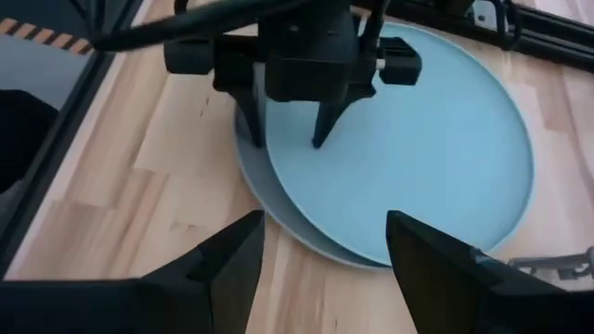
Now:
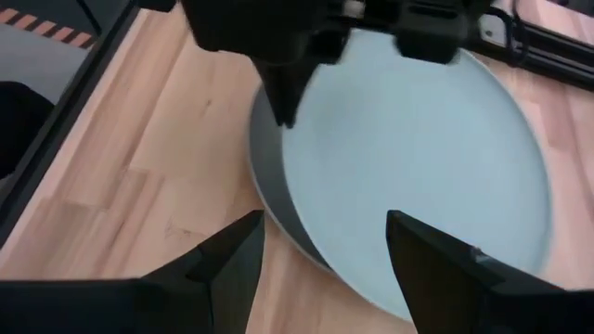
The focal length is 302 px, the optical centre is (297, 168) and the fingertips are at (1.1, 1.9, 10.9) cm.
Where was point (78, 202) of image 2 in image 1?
[87, 203]
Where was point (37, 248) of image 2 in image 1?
[51, 247]
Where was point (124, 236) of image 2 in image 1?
[133, 232]
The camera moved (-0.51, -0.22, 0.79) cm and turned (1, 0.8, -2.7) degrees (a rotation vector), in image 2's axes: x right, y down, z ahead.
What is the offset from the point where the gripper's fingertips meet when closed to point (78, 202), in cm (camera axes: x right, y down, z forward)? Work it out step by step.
Same point in image 1: (87, 203)
Lens distortion: small
With the camera's turn undone = (87, 203) rotated by (-1, -0.8, 2.7) degrees = (79, 199)
Parallax in y = 199 - 202 = -3 px, too small to triangulate
Depth ≈ 22.4 cm
Right of the camera ≈ -16.5 cm
Down from the camera ≈ 2.6 cm
From the fingertips = (right, down, depth) - fingertips = (-16.5, 2.6, 22.4) - (1.1, 1.9, 10.9) = (-17.6, 0.7, 11.5) cm
Between the fingers? no
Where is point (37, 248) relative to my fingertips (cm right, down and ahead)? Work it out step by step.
Same point in image 1: (51, 247)
Lens distortion: small
With the camera's turn undone = (51, 247) rotated by (-1, -0.8, 2.7) degrees = (39, 242)
Parallax in y = 242 - 248 = -6 px, too small to triangulate
Depth ≈ 20.8 cm
Right of the camera ≈ -18.2 cm
Down from the camera ≈ 5.5 cm
From the fingertips = (right, down, depth) - fingertips = (-18.2, 5.5, 20.8) - (1.1, 1.9, 10.9) = (-19.3, 3.6, 9.9) cm
Between the fingers? no
